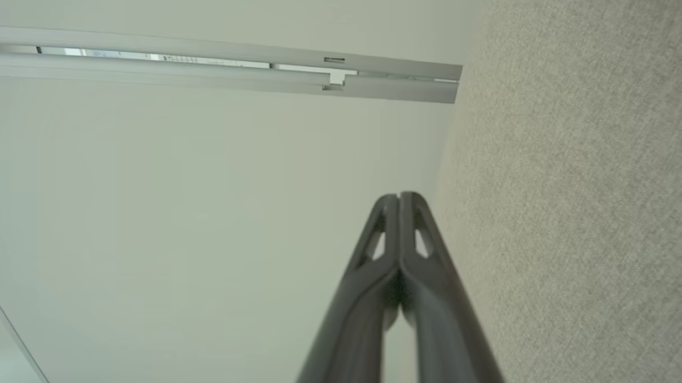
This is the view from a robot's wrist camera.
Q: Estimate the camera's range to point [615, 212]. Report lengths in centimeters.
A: roughly 16.0 cm
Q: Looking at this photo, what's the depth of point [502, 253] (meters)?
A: roughly 0.256 m
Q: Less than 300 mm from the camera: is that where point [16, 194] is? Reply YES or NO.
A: NO
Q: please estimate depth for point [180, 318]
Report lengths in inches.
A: roughly 34.3 in
